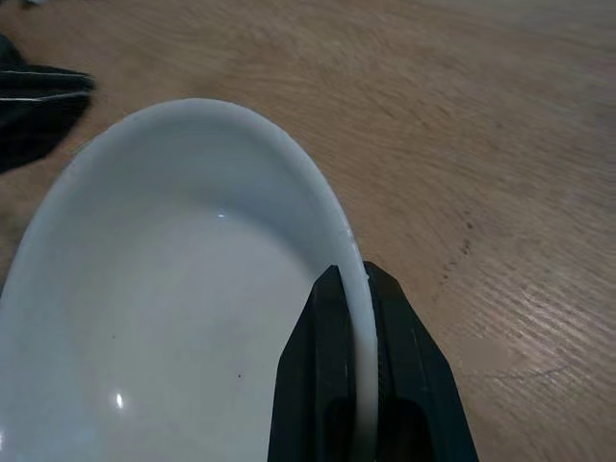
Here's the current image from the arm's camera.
1. Can you measure the point at [186, 154] to the point at [527, 303]? In m, please. A rough figure will do.
0.17 m
2. For this image, determine the depth of the point at [254, 358]. In m, please. A rough figure will do.
0.13 m
3. Which one is less deep in the scene, the point at [527, 303] or the point at [434, 447]?
The point at [434, 447]
4. The point at [26, 354] — depth? In m, please. A rough figure will do.
0.13 m
5. Along the viewing direction, how far away is the point at [186, 154]? In m, please. A rough figure will do.
0.12 m
6. Let me check the distance from the point at [434, 447] to the point at [45, 275]. In m, please. A rough figure will do.
0.14 m
7. Next, the distance between the point at [254, 358] and the point at [156, 192]. In m, please. A rough figure will do.
0.07 m
